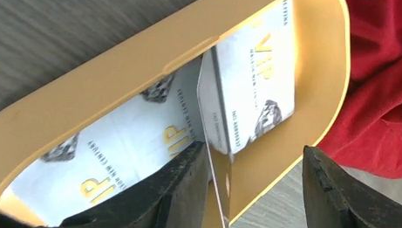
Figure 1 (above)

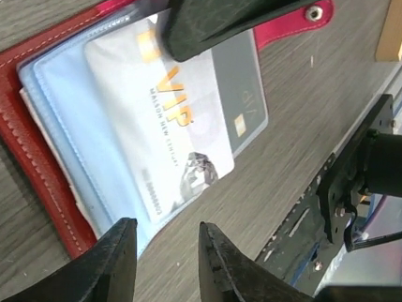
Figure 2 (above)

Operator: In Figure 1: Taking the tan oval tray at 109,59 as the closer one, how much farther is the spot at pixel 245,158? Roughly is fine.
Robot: 7 cm
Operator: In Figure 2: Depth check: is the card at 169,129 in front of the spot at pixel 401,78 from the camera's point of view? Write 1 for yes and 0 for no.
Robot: 1
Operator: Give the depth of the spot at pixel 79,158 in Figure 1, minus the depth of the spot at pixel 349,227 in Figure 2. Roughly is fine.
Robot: -25 cm
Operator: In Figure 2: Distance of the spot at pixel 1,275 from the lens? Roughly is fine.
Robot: 13 cm
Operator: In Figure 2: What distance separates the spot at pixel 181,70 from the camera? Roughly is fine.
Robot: 18 cm
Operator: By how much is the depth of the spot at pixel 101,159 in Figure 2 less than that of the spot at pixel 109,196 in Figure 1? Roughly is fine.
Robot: 3 cm
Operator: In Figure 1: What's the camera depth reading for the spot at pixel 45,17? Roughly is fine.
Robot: 15 cm
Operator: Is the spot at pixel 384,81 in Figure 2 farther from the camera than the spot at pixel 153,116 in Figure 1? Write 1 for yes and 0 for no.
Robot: 1
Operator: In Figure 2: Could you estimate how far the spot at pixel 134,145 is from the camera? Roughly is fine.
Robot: 16 cm
